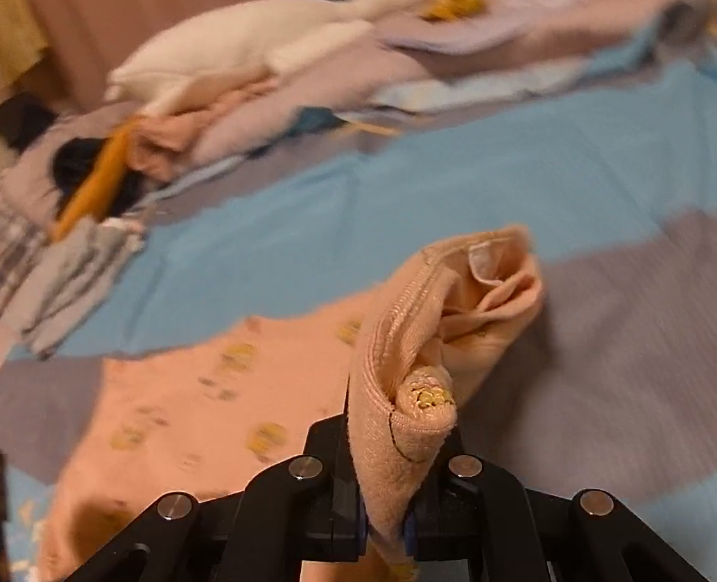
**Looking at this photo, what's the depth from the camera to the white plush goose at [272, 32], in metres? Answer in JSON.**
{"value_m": 0.732}

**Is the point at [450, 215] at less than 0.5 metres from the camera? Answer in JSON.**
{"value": true}

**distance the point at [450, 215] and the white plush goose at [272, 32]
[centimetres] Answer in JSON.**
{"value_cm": 64.9}

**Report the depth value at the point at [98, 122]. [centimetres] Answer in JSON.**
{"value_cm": 105.2}

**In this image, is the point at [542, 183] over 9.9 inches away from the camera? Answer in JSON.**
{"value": true}

